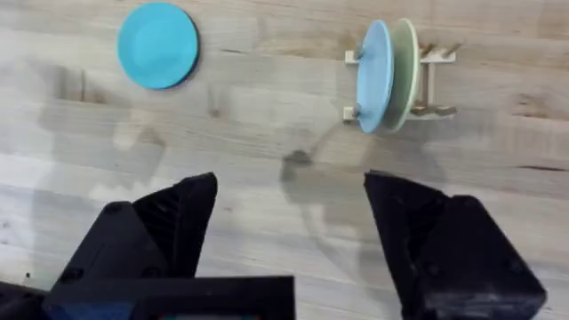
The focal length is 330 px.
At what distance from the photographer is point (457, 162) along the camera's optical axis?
39.4cm

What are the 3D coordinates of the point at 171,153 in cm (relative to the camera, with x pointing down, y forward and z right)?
(-0.3, 44.8, -16.1)

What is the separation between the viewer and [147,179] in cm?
45.5

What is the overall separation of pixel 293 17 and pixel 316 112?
0.125 m

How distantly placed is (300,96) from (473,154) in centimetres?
22.2

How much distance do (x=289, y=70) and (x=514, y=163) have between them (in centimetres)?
29.4

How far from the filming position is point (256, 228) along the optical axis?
435mm

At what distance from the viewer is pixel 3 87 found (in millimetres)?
481

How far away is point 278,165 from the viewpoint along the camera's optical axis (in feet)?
1.401

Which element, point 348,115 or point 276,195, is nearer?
point 348,115

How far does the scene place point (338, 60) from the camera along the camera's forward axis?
0.409 meters

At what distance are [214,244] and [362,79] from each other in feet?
0.950

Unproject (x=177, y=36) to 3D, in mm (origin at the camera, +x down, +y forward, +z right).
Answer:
(-159, 433, -148)

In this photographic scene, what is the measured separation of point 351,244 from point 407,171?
117 millimetres

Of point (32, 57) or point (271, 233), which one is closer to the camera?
point (271, 233)

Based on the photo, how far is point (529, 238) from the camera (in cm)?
38.7

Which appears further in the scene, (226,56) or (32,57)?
(32,57)

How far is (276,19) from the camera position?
0.418 m

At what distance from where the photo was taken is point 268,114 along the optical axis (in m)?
0.425

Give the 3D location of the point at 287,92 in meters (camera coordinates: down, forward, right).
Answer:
(-0.081, 0.420, -0.001)

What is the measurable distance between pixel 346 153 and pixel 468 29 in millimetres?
205
